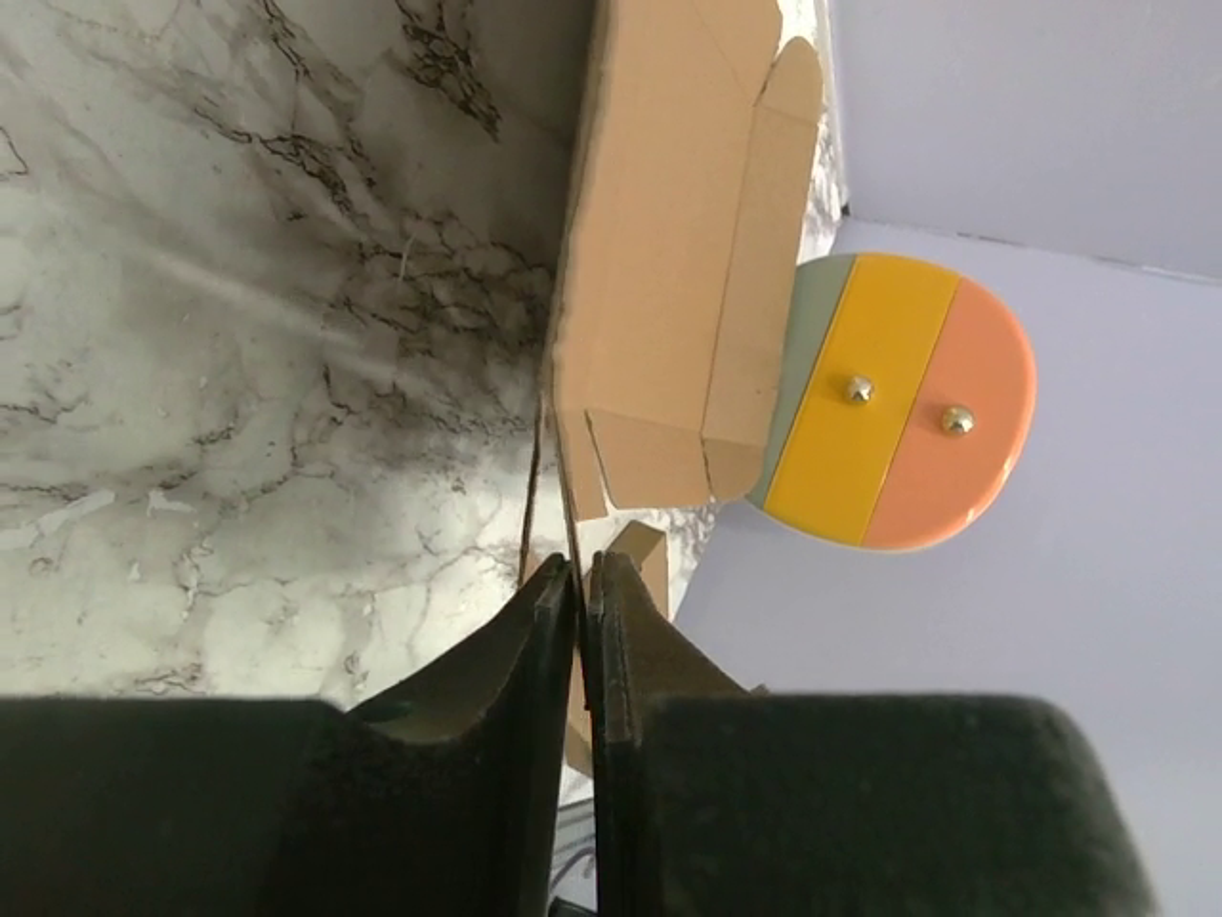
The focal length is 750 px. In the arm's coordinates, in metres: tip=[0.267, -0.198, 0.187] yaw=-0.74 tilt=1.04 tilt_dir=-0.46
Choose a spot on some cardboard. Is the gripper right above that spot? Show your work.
Cardboard: pixel (697, 132)
Where the gripper would land: (92, 349)
Gap right in the picture ≈ 0.199 m
Gap up in the picture ≈ 0.036 m
Picture right, in the arm's axes = (cos(yaw), sin(yaw)) = (cos(-0.74), sin(-0.74)) = (0.738, -0.674)
Picture up, in the arm's axes = (-sin(yaw), cos(yaw)) = (0.674, 0.738)
Move = gap right × picture right + gap up × picture up = 0.199 × (0.738, -0.674) + 0.036 × (0.674, 0.738) = (0.171, -0.108) m
New position = tip + move = (0.267, -0.198) + (0.171, -0.108) = (0.438, -0.306) m
Length of the move = √(0.171² + (-0.108)²) = 0.202 m
Lined up (within 0.02 m)? 0.202 ≥ 0.02, so no
